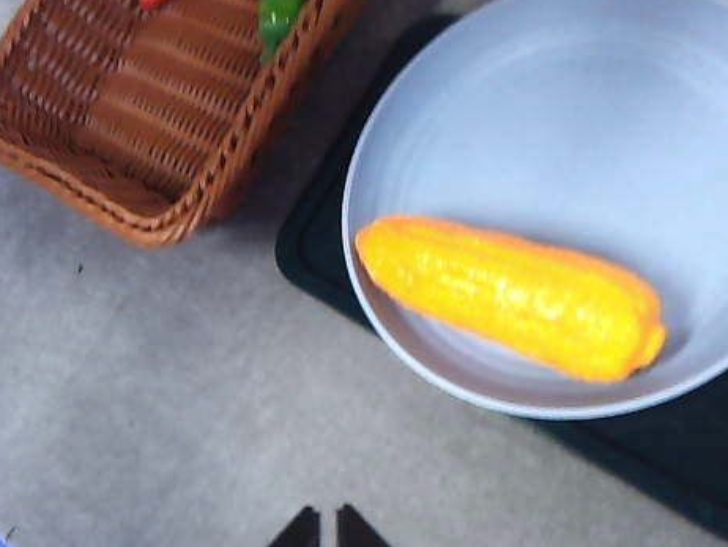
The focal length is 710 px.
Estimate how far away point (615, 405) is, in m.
0.279
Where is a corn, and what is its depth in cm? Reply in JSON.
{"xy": [569, 309], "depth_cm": 27.8}
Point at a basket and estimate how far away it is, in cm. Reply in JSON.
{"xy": [142, 114], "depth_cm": 43.8}
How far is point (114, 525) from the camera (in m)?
0.379
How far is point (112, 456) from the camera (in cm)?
39.1
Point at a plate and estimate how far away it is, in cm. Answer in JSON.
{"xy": [618, 120], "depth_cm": 33.1}
